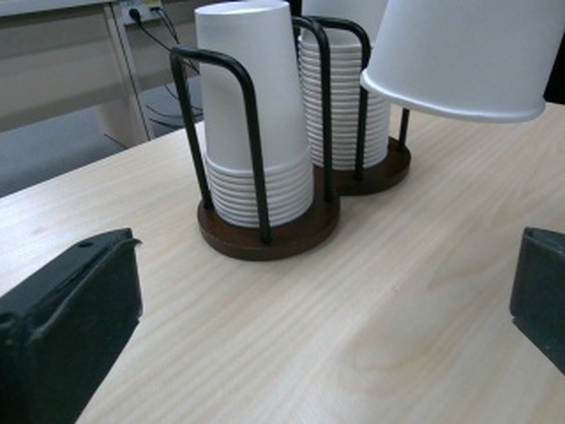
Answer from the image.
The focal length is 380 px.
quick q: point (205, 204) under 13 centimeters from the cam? no
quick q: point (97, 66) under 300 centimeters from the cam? yes
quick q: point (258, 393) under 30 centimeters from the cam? yes
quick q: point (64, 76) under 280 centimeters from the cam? yes
